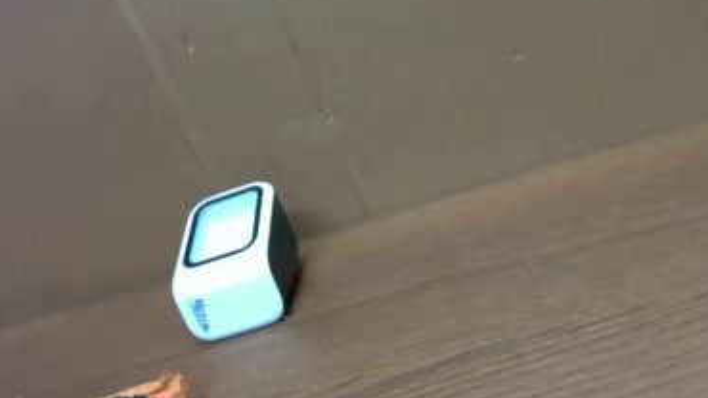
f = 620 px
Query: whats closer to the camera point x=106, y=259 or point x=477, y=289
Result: point x=477, y=289
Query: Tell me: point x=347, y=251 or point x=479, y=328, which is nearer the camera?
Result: point x=479, y=328
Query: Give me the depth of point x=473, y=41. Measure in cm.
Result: ~57.5cm
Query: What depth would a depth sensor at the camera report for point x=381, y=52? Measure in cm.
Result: ~59.8cm
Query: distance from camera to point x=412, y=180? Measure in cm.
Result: ~64.7cm
